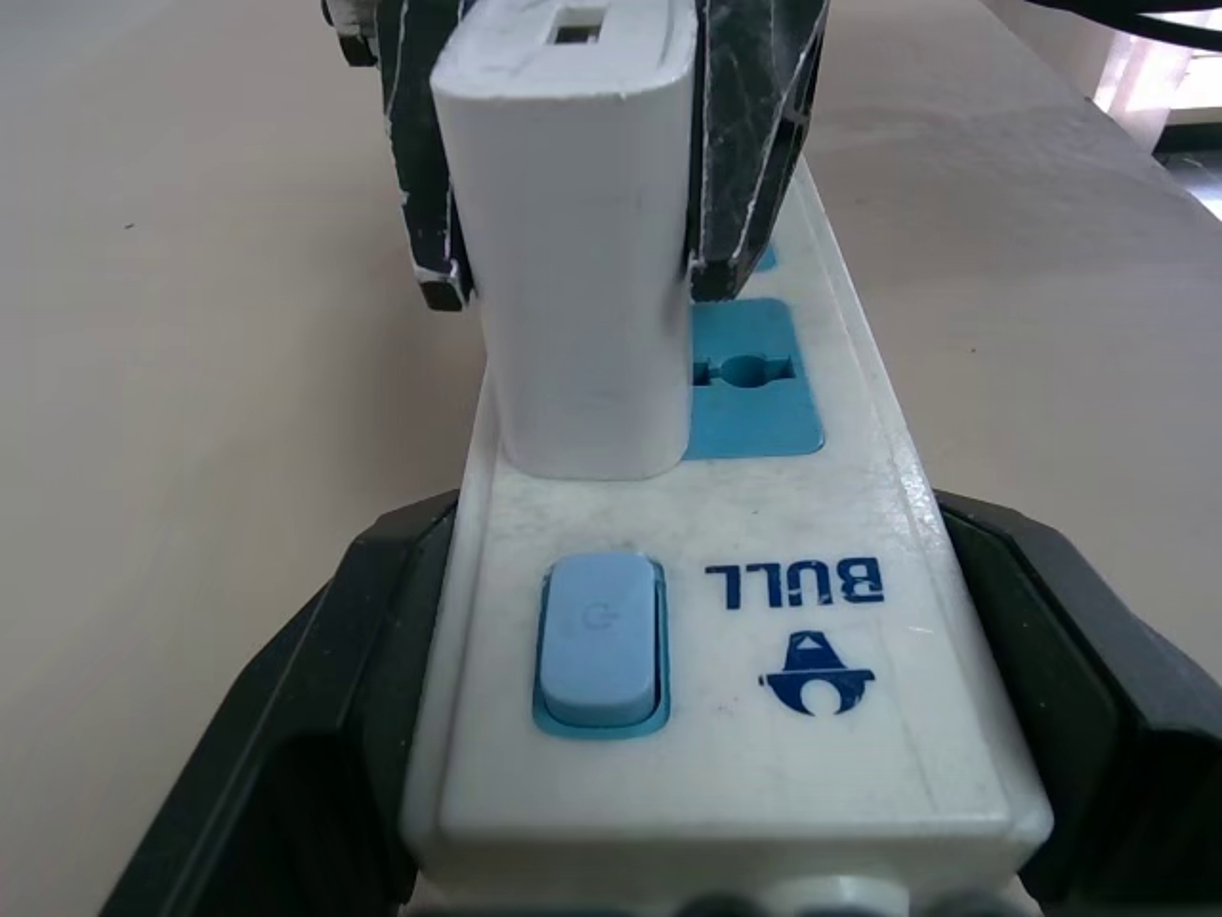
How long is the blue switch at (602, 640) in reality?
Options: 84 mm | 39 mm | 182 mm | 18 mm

18 mm

